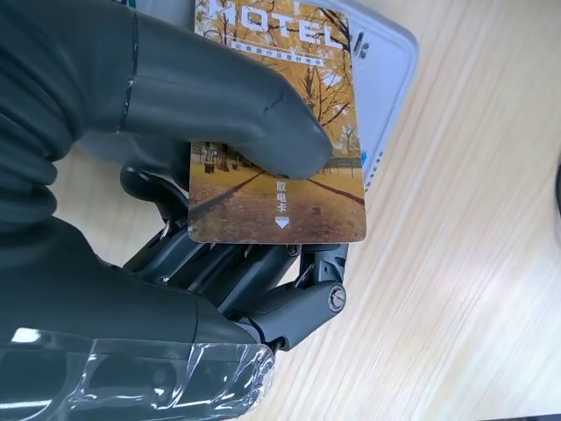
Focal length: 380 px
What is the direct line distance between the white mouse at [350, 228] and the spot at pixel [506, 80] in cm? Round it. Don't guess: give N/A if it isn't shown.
N/A
